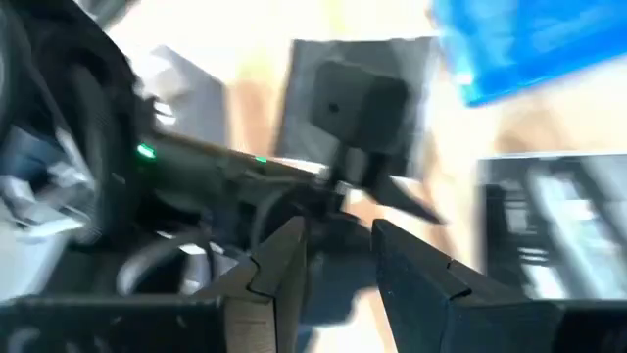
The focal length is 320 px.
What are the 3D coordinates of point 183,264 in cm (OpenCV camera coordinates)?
(-6.2, 3.9, 14.7)

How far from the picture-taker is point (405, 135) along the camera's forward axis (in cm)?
27.4

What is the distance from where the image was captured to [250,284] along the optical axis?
0.06m

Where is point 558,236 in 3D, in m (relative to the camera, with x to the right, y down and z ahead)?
(0.168, 0.039, 0.217)

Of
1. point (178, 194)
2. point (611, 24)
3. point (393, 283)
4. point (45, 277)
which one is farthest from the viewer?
point (611, 24)

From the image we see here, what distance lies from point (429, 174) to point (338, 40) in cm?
16.1

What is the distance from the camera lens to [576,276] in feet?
0.69

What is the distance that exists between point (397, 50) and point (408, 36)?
15 millimetres

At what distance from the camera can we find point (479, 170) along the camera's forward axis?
244 mm

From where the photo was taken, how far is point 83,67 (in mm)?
123

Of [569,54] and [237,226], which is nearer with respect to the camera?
[237,226]

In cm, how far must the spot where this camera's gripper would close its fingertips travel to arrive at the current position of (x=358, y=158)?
8.4

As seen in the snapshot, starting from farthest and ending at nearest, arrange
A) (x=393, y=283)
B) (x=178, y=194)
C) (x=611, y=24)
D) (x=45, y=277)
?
(x=611, y=24), (x=178, y=194), (x=45, y=277), (x=393, y=283)

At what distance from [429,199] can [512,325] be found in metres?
0.23

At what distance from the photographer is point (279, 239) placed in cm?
8.7

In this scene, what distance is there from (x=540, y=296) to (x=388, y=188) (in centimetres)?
13.8

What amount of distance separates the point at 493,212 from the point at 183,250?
0.706 ft

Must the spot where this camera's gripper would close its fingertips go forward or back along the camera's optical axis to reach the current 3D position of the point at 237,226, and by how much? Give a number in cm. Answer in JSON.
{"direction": "forward", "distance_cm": 5.0}

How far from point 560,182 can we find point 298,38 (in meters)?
0.27

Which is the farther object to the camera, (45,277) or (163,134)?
(163,134)

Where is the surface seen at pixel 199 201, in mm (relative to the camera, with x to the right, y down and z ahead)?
(-59, 11, 160)

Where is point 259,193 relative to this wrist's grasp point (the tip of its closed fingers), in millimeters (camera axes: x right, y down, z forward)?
(-38, -12, 48)

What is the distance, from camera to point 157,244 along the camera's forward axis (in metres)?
0.14

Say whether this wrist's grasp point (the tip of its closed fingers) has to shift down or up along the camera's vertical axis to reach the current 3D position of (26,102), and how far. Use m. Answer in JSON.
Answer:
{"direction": "up", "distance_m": 0.048}

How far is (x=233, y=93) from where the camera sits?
0.38 metres

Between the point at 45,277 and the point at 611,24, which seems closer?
the point at 45,277

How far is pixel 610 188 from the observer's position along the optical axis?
0.21m
